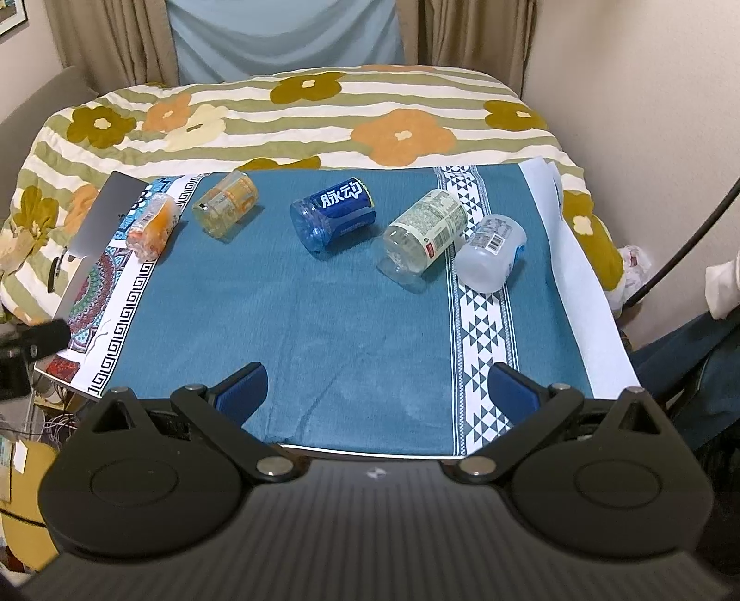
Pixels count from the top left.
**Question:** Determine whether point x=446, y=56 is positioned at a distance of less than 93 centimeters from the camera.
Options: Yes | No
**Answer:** No

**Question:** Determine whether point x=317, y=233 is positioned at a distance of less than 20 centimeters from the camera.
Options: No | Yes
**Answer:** No

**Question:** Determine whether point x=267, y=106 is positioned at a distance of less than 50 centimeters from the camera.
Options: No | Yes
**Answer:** No

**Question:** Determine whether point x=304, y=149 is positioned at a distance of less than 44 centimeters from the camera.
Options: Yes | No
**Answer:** No

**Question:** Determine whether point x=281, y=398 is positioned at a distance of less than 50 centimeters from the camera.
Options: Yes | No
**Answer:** Yes

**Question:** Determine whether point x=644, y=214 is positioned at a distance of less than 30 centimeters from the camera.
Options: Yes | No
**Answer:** No

